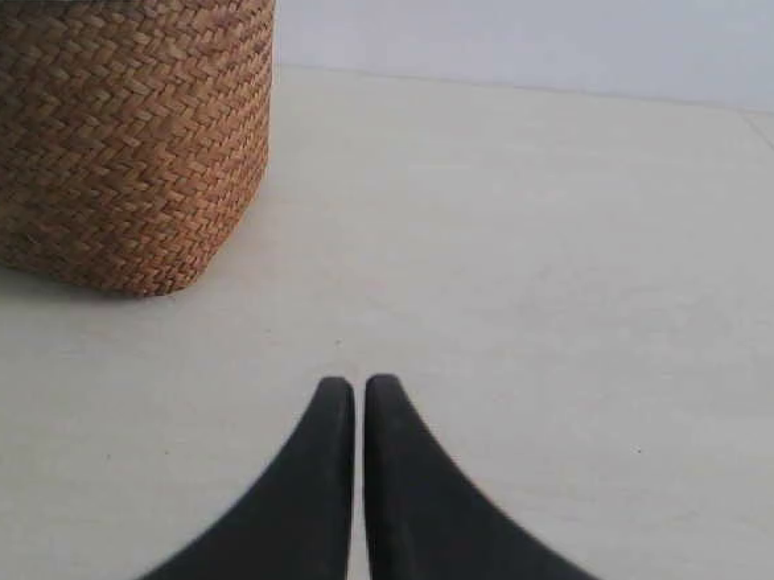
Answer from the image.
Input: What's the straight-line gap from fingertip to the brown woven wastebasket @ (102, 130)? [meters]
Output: Something like 0.225 meters.
